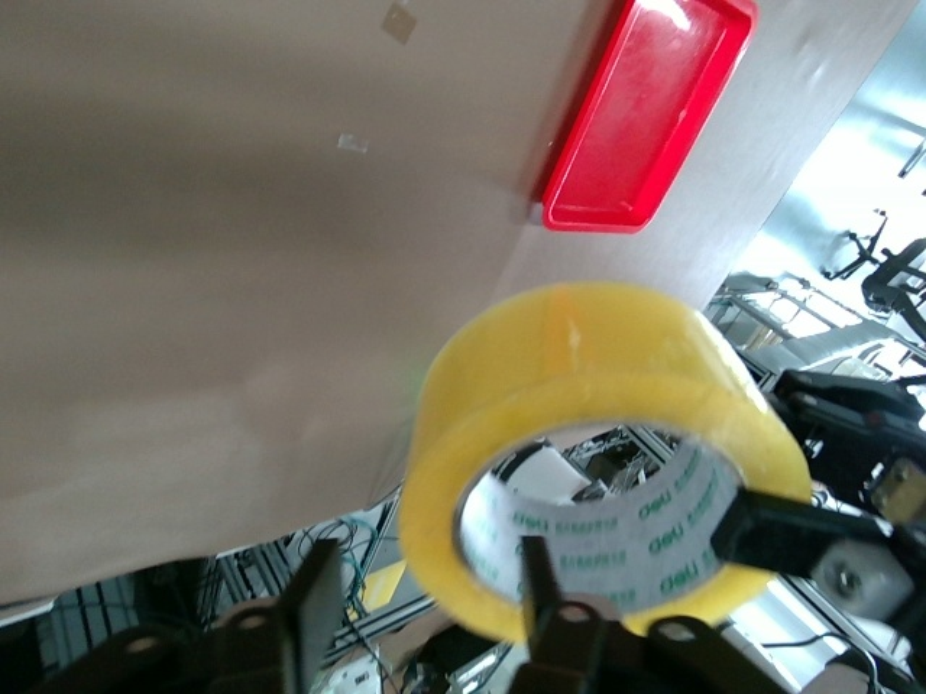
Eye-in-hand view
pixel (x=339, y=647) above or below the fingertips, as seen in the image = below
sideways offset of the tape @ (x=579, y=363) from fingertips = right by 4.9cm
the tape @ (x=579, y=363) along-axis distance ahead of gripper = 3.6cm
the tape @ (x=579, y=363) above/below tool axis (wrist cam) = up by 5.6cm
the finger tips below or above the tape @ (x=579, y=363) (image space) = below
